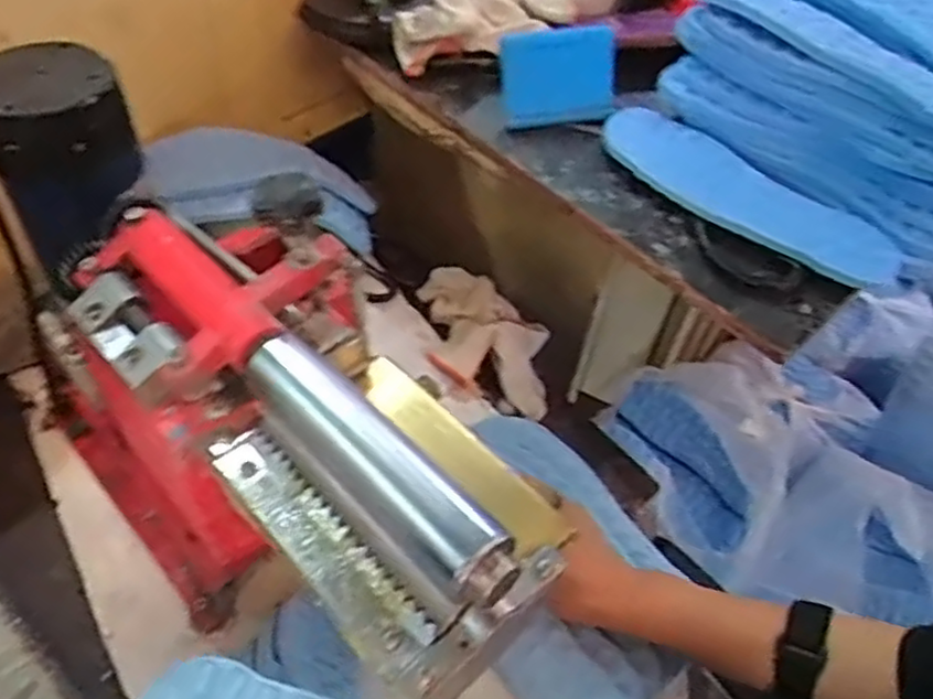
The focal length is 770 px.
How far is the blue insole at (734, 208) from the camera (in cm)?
60.3
